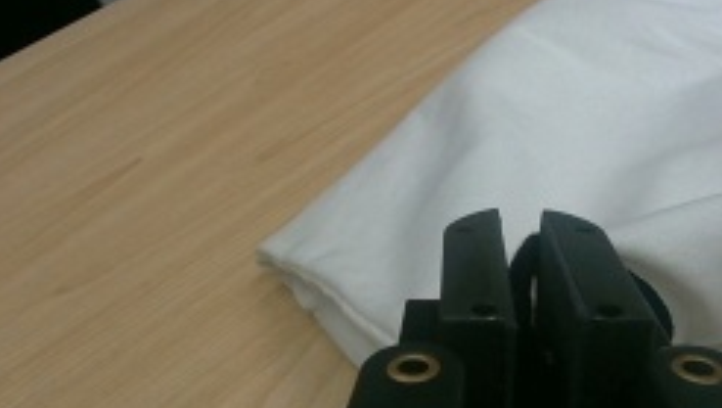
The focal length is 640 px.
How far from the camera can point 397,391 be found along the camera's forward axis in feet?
0.220

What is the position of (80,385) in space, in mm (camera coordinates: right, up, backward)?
(-90, -59, -220)

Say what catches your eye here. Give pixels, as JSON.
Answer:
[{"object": "black strap", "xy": [535, 300]}]

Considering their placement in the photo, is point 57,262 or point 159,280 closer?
point 159,280

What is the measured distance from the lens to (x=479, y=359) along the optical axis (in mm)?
75

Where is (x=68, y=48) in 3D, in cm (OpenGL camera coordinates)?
(-18.0, 9.7, -42.7)

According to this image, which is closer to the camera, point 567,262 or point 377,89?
point 567,262

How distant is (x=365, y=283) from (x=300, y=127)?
118mm

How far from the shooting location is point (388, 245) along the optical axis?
0.194 m

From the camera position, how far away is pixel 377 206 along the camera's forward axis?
8.17 inches

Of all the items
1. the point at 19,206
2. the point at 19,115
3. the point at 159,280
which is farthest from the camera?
the point at 19,115

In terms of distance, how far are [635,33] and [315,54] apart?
167mm

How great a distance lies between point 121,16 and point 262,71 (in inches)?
6.27

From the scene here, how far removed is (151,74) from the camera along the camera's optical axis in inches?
14.36

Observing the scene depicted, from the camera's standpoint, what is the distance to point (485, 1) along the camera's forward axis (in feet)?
1.043

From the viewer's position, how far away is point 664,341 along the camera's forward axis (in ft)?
0.235

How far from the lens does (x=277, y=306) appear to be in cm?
21.7

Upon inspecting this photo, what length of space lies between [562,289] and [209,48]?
32.1 centimetres
